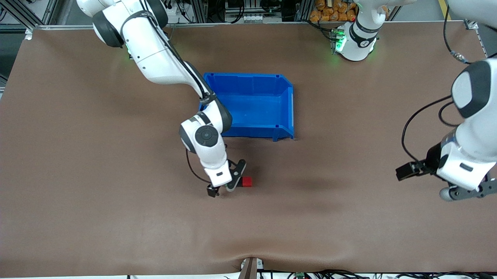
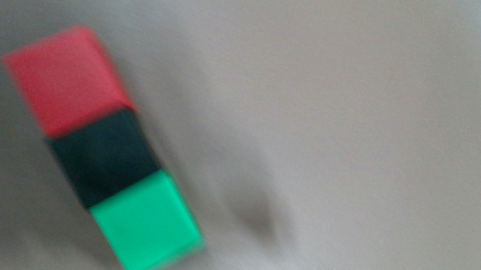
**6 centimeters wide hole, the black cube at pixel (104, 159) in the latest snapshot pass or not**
yes

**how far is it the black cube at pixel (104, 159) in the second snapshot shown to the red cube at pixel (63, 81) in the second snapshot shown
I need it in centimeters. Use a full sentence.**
The distance from the black cube at pixel (104, 159) in the second snapshot shown to the red cube at pixel (63, 81) in the second snapshot shown is 3.5 centimeters.

